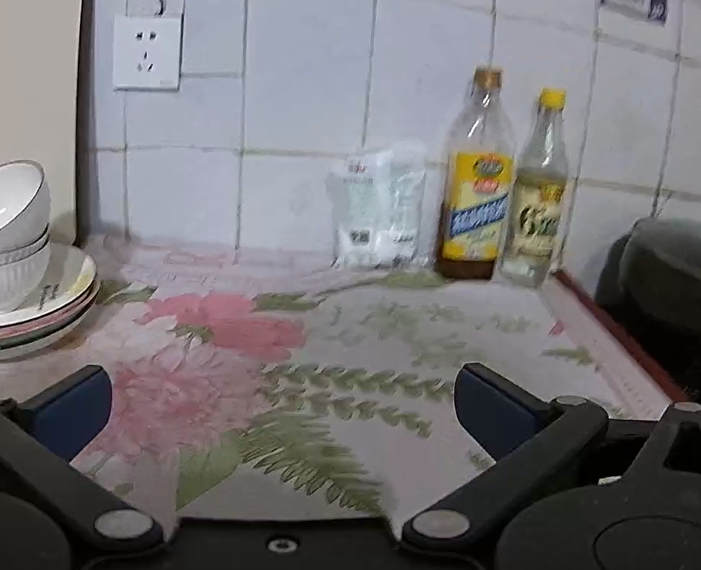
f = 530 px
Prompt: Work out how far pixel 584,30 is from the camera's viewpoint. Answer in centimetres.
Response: 62.5 centimetres

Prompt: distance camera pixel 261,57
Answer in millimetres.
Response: 611 millimetres

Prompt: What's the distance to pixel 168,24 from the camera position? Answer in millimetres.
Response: 575 millimetres

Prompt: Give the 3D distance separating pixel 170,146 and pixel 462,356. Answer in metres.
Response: 0.438 metres

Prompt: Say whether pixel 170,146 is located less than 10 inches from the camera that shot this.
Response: No

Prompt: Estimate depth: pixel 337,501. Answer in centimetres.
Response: 33.2 centimetres

